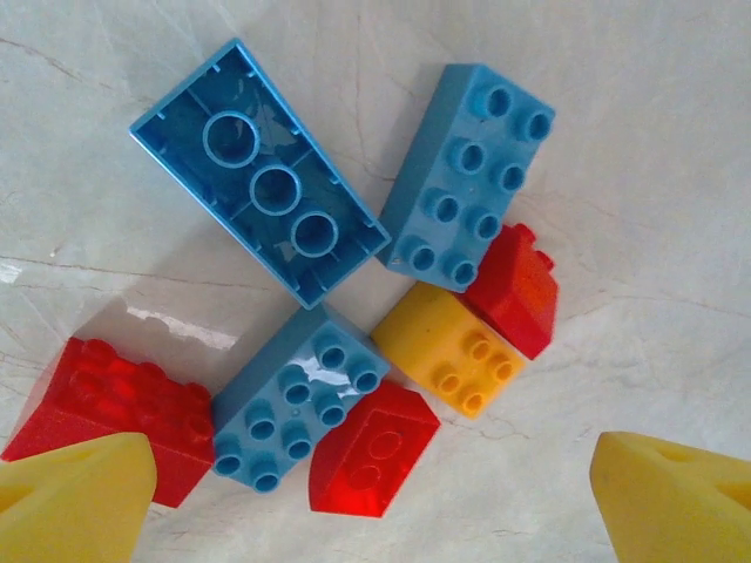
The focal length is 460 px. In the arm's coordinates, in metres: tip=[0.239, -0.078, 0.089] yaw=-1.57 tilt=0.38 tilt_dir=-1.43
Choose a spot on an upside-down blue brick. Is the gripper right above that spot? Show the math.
Upside-down blue brick: at (261, 171)
Where the gripper would land: (300, 326)
Gap right in the picture ≈ -0.010 m
Gap up in the picture ≈ 0.050 m
Picture right, in the arm's axes = (cos(yaw), sin(yaw)) = (cos(-1.57), sin(-1.57)) = (0.001, -1.000)
Picture up, in the arm's axes = (-sin(yaw), cos(yaw)) = (1.000, 0.001)
Move = gap right × picture right + gap up × picture up = -0.010 × (0.001, -1.000) + 0.050 × (1.000, 0.001) = (0.050, 0.010) m
Target = tip + move = (0.239, -0.078) + (0.050, 0.010) = (0.289, -0.068) m
Length of the move = √(0.050² + 0.010²) = 0.051 m
Lined up (within 0.02 m)? 0.051 ≥ 0.02, so no
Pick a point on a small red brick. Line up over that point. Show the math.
Small red brick: at (376, 453)
Where the gripper would land: (300, 326)
Gap right in the picture ≈ 0.022 m
Gap up in the picture ≈ -0.053 m
Picture right, in the arm's axes = (cos(yaw), sin(yaw)) = (cos(-1.57), sin(-1.57)) = (0.001, -1.000)
Picture up, in the arm's axes = (-sin(yaw), cos(yaw)) = (1.000, 0.001)
Move = gap right × picture right + gap up × picture up = 0.022 × (0.001, -1.000) + (-0.053) × (1.000, 0.001) = (-0.053, -0.022) m
Target = tip + move = (0.239, -0.078) + (-0.053, -0.022) = (0.186, -0.100) m
Length of the move = √((-0.053)² + (-0.022)²) = 0.057 m
Lined up already (within 0.02 m)? 0.057 ≥ 0.02, so no
